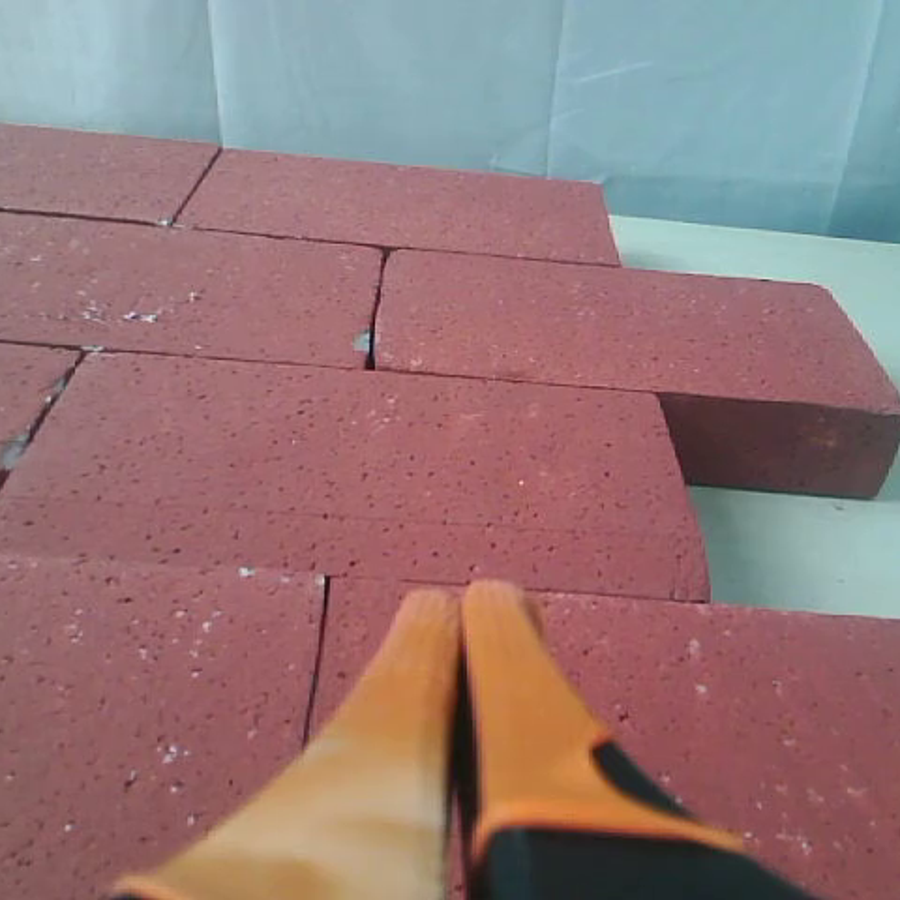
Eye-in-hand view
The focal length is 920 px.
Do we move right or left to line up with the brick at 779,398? Right.
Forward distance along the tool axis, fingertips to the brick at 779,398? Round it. Around 28 centimetres.
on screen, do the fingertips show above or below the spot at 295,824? Above.
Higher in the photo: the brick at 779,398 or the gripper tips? The brick at 779,398.
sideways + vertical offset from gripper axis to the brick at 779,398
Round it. 14 centimetres to the right and 6 centimetres down.
